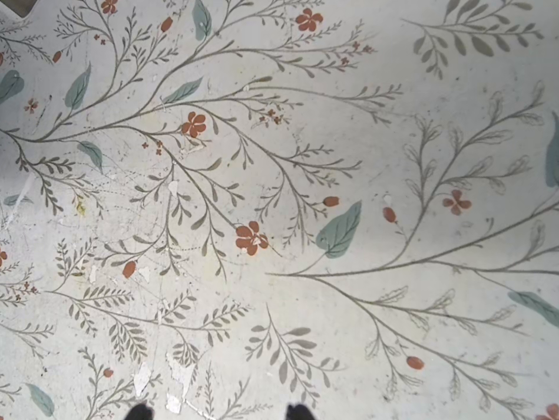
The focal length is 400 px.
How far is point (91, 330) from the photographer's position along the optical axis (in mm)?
239

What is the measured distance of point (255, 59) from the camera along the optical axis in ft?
0.802

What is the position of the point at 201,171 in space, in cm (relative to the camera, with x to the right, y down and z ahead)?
(-5.0, -2.2, 24.2)

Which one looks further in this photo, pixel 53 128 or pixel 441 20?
pixel 53 128

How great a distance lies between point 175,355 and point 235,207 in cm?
9.0

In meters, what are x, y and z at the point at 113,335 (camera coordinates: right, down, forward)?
(-0.105, 0.073, 0.237)

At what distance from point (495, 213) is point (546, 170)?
3.1 cm

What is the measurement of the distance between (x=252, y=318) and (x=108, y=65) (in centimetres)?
18.3

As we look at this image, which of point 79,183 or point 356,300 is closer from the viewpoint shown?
point 356,300

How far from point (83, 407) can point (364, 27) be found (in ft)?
0.899

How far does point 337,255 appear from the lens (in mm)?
227

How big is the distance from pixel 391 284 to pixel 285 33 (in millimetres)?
149

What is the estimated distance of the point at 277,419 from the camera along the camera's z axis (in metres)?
0.223

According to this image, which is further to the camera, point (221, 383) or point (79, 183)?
point (79, 183)

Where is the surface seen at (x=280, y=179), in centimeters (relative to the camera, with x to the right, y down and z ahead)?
(-0.1, -1.7, 23.5)

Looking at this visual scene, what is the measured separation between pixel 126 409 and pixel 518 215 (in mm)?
239

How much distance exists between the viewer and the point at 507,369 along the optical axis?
8.38 inches

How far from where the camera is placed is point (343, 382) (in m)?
0.221

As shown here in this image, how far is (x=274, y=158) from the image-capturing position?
0.779ft

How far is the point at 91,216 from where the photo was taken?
247 millimetres

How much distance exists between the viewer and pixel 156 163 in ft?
0.806
